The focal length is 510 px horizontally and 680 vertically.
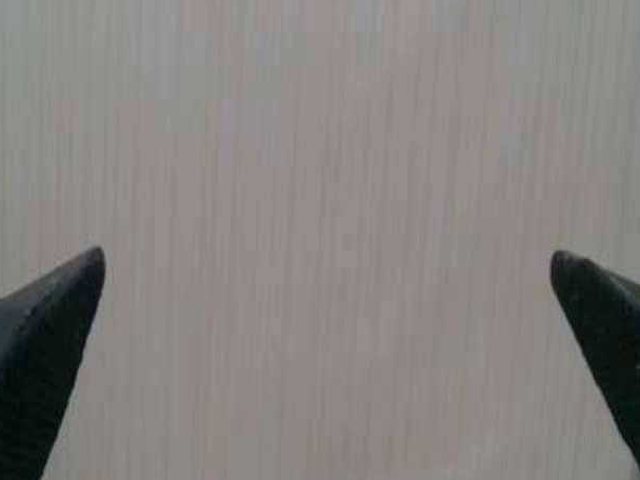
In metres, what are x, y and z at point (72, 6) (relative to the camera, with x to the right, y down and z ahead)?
(-0.374, -0.264, 0.741)

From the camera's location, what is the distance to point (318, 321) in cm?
79.4

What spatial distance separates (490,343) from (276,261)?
337 millimetres

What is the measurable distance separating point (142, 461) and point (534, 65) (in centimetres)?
75.8

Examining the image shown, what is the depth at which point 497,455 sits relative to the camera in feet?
2.67

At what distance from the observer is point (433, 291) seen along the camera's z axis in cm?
78.4

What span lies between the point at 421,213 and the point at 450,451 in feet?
0.94

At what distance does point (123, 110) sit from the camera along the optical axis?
75.9 cm

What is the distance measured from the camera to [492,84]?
29.29 inches

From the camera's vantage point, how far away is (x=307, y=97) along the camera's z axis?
752 millimetres

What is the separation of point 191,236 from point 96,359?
0.23 meters

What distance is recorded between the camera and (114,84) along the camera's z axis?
75.4cm

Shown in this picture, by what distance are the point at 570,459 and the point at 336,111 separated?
0.54 metres

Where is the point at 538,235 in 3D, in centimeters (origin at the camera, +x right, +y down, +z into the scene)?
(31.7, -0.5, 77.0)

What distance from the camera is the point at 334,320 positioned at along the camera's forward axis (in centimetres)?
79.4

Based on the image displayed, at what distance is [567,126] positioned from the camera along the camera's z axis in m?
0.75

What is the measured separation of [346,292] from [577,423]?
38.3 centimetres

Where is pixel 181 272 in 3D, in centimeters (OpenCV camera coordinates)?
(-21.9, 3.8, 78.8)
